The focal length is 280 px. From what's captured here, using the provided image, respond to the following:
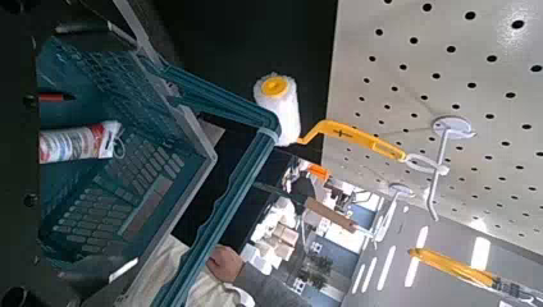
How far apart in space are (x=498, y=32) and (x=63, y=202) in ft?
1.565

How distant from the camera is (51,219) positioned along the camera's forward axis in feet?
1.126

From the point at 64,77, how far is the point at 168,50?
0.152 m

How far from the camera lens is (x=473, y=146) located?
29.2cm

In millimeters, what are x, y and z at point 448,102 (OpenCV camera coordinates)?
(167, -51, 262)

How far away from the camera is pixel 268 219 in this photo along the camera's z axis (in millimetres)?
1360

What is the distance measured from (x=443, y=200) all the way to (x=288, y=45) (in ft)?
1.024

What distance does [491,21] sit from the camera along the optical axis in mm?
191

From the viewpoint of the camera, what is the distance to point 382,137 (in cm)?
35.3

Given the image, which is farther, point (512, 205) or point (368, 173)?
point (368, 173)

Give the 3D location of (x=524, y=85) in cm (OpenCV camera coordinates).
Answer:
(19.6, -5.6, 21.5)

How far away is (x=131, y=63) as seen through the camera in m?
0.233

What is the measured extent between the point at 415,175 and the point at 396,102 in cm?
14.4

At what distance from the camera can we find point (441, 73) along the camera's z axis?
24.1cm

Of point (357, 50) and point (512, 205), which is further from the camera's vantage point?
point (512, 205)

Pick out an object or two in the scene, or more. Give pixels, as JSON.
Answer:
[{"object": "crate floor", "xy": [141, 179]}]

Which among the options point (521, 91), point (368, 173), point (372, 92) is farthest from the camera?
point (368, 173)

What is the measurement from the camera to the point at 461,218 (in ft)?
1.389
